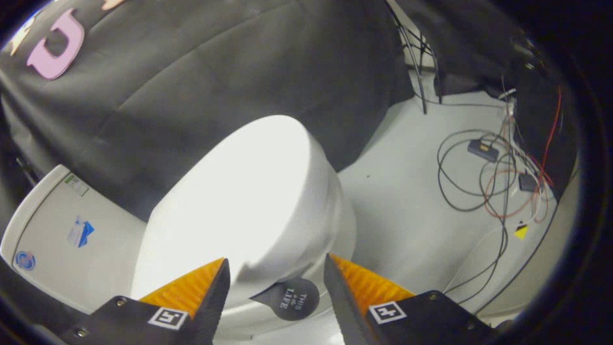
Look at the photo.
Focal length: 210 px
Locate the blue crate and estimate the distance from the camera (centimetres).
blue crate not visible
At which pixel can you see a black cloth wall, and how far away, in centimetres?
column 245, row 56, 53 centimetres
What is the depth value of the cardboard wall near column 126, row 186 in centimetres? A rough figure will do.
no cardboard wall visible
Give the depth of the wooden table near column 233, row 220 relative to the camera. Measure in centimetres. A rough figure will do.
no wooden table in view
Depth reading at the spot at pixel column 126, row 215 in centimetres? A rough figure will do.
40
